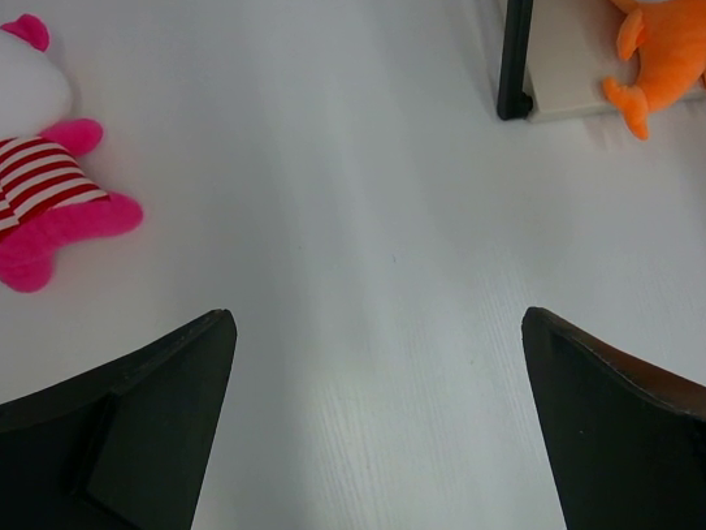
How far away from the viewer does the orange toy at x=679, y=42 sit, in inches? 16.9 inches
Out of pixel x=388, y=331 and pixel x=532, y=330, which one is the farther away? Pixel x=388, y=331
Is pixel x=8, y=179 less than 11 inches out from the lens? Yes or no? No
Would you say pixel x=429, y=169 sits under 26 inches away from the camera? Yes or no? Yes
Looking at this photo, what's the depth of pixel x=579, y=74, in inches? 18.4 inches
So how far away from us is pixel x=698, y=202 in this picture, in inches? 19.4 inches
Based on this photo, what's the distance between the orange toy at x=679, y=42 and pixel x=698, y=202, in inches? 6.3 inches
What is the Euclidean distance between pixel x=388, y=331 and pixel x=429, y=169, in inches? 6.0 inches
